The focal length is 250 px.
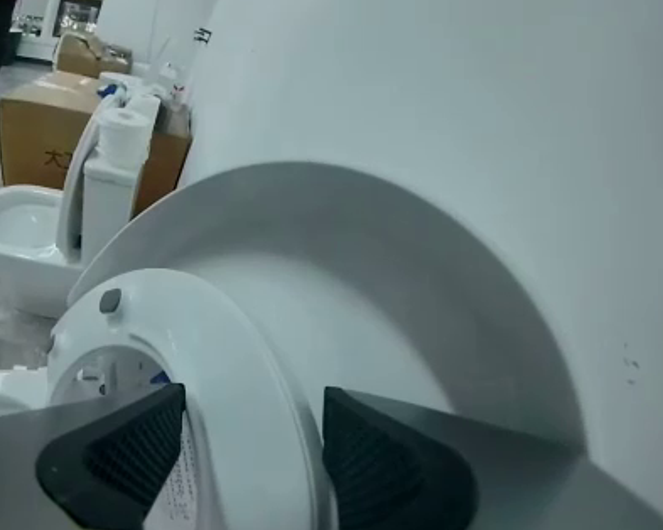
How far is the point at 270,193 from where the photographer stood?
120 mm

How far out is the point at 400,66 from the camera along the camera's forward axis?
166mm

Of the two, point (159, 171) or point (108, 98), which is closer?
point (108, 98)

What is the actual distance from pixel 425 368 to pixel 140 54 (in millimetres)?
3890

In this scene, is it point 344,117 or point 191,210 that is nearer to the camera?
point 191,210

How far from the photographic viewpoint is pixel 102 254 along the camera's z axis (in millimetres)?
157

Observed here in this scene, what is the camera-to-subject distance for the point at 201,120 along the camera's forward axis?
2.662 ft

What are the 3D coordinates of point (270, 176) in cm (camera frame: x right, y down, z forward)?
(-2.6, -4.0, 10.9)

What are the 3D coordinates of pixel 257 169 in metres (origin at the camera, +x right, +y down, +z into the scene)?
(-0.032, -0.044, 0.109)

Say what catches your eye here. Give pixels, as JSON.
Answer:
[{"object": "toilet seat", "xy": [220, 394]}, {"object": "upright lid", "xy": [250, 419]}]

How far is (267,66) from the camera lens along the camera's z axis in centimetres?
37.9

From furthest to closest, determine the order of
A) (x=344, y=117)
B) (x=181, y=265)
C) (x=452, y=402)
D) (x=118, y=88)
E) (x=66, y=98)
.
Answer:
1. (x=118, y=88)
2. (x=66, y=98)
3. (x=344, y=117)
4. (x=181, y=265)
5. (x=452, y=402)

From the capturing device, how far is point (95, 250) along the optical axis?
1.582 feet

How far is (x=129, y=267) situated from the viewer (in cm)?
15.3

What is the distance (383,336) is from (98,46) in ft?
12.47

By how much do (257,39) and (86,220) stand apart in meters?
0.60

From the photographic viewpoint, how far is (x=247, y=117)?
1.328 ft

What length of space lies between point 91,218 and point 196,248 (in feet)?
1.78
